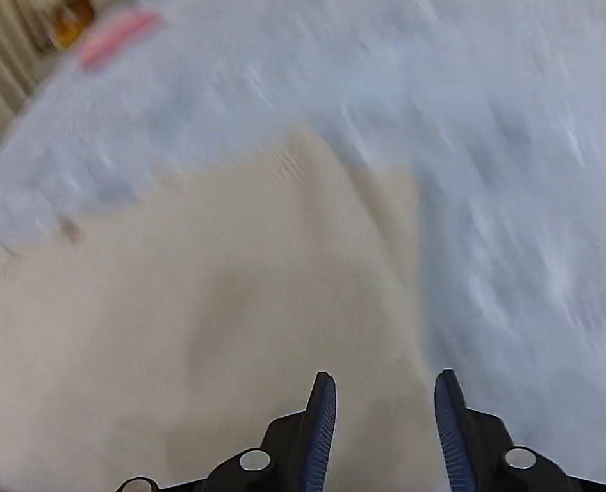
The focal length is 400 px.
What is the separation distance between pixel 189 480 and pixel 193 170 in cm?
26.2

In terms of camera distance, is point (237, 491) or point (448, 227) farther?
point (448, 227)

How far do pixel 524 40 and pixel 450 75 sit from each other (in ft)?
0.418

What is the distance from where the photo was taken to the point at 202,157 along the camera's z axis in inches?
15.17

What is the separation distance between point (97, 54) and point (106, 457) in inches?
37.59

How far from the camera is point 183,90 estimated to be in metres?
0.505

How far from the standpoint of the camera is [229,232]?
0.964 ft

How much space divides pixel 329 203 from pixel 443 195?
8.2 cm

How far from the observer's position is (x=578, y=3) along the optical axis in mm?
405

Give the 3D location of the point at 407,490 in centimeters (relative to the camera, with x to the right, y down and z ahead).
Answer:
(4.8, 12.3, 16.8)

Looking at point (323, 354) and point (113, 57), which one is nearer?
point (323, 354)

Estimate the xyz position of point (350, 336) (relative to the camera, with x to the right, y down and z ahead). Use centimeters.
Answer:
(2.7, 5.2, 22.6)

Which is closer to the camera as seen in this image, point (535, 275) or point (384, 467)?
point (384, 467)

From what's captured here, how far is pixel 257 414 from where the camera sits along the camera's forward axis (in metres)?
0.208

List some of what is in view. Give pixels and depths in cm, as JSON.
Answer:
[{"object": "garment", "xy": [201, 305], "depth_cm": 26.3}]

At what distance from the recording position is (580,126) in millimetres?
265

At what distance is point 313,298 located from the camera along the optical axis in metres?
0.243

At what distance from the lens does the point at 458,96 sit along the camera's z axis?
325 mm
